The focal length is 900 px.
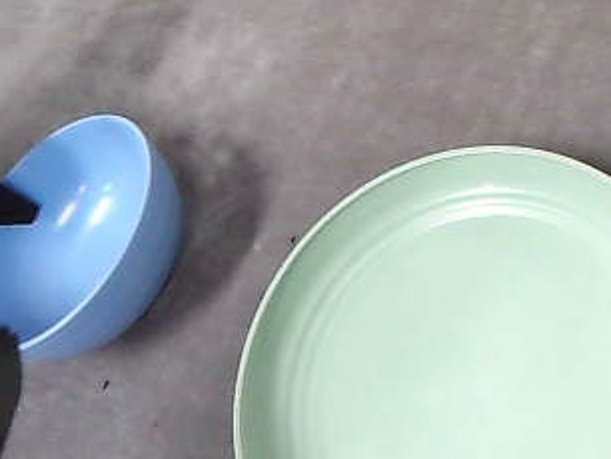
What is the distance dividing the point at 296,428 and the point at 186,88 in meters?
0.24

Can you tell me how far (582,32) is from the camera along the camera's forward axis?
1.396 ft

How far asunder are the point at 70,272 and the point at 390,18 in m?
0.23

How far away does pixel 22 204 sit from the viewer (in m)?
0.51

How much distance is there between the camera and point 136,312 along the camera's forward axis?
0.46m

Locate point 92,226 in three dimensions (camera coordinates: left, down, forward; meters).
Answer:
(0.119, -0.002, 0.515)

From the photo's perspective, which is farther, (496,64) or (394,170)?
(496,64)

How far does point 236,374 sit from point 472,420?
0.405 ft

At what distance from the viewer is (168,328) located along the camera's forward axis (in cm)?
47.2

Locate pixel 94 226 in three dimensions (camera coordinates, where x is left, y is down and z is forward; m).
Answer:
(0.118, -0.002, 0.515)

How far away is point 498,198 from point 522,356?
0.07 meters

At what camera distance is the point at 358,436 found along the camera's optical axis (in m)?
0.39

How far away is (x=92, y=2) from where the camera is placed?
2.127 ft

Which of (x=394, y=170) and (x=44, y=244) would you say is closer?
(x=394, y=170)

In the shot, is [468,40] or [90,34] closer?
[468,40]

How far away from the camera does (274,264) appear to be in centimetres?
45.7

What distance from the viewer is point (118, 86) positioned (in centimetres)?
58.8

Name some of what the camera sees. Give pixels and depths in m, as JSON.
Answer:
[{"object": "plate", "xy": [474, 380], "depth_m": 0.373}, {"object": "bowl", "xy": [74, 238], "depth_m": 0.515}]
